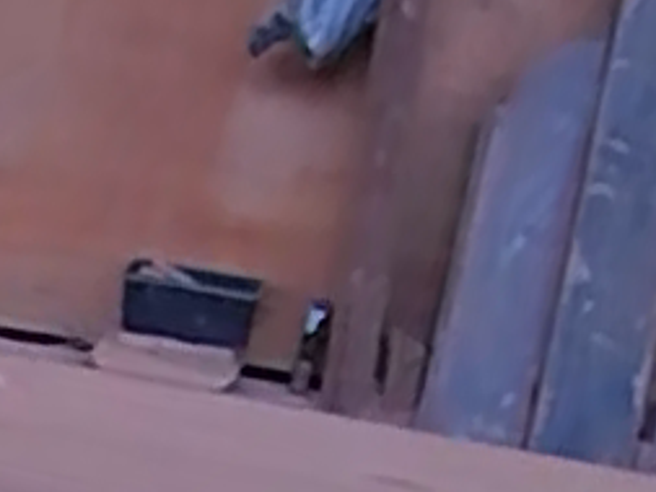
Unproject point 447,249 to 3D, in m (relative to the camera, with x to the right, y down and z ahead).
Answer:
(0.113, 0.003, 1.554)

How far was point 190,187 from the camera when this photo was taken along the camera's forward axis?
5.248 ft

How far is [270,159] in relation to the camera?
1.573m

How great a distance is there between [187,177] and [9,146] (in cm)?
18.1

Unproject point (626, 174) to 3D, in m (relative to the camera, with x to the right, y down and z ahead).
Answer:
(0.273, -0.066, 1.514)

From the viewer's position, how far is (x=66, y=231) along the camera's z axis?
1.612 m

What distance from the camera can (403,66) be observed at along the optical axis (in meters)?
1.498

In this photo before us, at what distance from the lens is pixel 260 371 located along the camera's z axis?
1.634 metres

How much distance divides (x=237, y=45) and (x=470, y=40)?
0.727ft

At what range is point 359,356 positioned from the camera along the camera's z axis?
1584 millimetres

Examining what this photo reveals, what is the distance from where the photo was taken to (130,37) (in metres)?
1.575

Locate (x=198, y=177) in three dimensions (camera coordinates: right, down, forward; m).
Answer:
(-0.127, -0.068, 1.596)

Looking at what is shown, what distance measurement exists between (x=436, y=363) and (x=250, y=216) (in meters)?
0.231

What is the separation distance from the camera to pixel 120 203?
1606 millimetres

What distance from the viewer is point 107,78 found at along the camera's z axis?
158.8 cm

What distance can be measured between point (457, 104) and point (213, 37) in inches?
9.56

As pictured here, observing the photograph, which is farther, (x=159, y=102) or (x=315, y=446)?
(x=159, y=102)

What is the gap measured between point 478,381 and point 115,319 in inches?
14.21

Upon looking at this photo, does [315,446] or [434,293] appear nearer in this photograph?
[315,446]

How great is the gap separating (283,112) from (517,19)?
0.774ft
